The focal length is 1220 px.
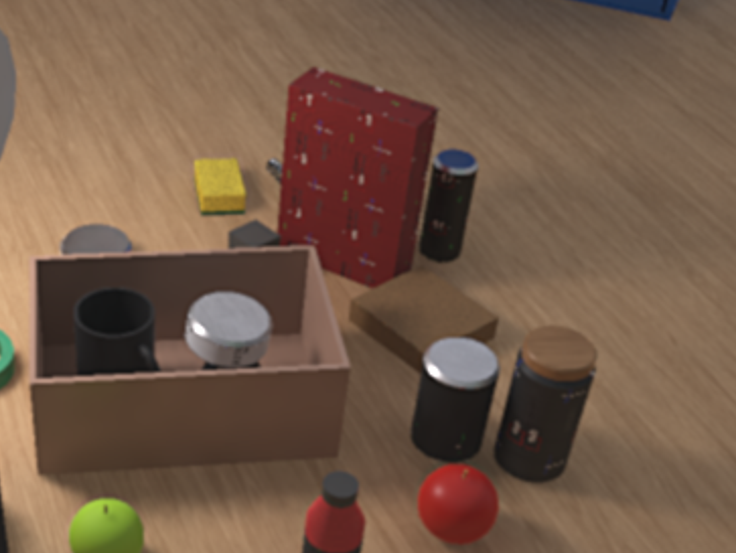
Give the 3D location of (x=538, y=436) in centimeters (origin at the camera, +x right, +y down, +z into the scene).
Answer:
(16.2, 15.4, 118.3)

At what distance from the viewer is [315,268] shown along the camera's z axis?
4.188 ft

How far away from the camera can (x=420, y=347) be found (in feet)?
4.367

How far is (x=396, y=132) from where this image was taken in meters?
1.335

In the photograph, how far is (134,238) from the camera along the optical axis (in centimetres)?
149.2

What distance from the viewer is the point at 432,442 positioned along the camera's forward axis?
1220 millimetres

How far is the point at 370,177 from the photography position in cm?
138.0

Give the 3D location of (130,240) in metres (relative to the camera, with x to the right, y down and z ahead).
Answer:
(-0.281, -0.044, 1.434)

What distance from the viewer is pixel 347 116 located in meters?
1.354

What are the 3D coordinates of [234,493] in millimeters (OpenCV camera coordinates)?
(-129, 210, 1167)

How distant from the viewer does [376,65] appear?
1.928 meters

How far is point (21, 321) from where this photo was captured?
1.340 meters
